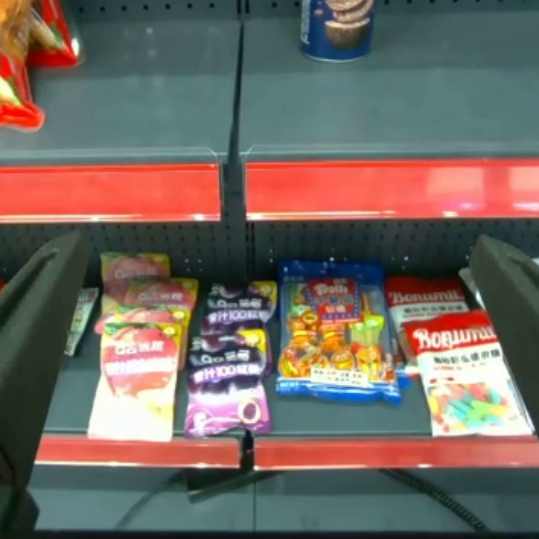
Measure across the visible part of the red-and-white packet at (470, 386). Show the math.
Actual size ≈ 16.5 cm
Edge pixels: (451, 314), (483, 434)
Apparent size = √((483 - 451)² + (434 - 314)²) = 124 px
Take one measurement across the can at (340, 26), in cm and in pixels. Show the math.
Actual size ≈ 6.2 cm
Edge pixels: (302, 26), (372, 26)
Apparent size = 372 - 302 = 70 px
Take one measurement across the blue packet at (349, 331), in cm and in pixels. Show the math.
Actual size ≈ 14.5 cm
Edge pixels: (282, 330), (387, 333)
Apparent size = √((387 - 282)² + (333 - 330)²) = 105 px
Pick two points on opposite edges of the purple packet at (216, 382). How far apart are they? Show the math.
Actual size ≈ 9.5 cm
Edge pixels: (189, 384), (260, 381)
Apparent size = √((260 - 189)² + (384 - 381)²) = 71 px
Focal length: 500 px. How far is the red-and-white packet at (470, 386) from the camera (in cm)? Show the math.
Distance = focal length · actual size / apparent size = 500 · 16.5 / 124 = 66.5 cm
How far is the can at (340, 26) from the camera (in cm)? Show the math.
Distance = focal length · actual size / apparent size = 500 · 6.2 / 70 = 44.3 cm
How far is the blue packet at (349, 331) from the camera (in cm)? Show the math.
Distance = focal length · actual size / apparent size = 500 · 14.5 / 105 = 69.0 cm
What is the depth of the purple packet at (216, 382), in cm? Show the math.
Distance = focal length · actual size / apparent size = 500 · 9.5 / 71 = 66.9 cm
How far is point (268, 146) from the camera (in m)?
0.35
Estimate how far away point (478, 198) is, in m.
0.34
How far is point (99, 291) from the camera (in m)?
0.81
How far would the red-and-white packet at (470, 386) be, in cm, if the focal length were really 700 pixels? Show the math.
Distance = focal length · actual size / apparent size = 700 · 16.5 / 124 = 93.1 cm
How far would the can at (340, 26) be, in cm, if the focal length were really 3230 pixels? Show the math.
Distance = focal length · actual size / apparent size = 3230 · 6.2 / 70 = 286.1 cm
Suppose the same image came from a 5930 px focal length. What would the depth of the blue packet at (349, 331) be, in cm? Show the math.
Distance = focal length · actual size / apparent size = 5930 · 14.5 / 105 = 818.9 cm
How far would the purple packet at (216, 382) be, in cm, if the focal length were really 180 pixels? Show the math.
Distance = focal length · actual size / apparent size = 180 · 9.5 / 71 = 24.1 cm
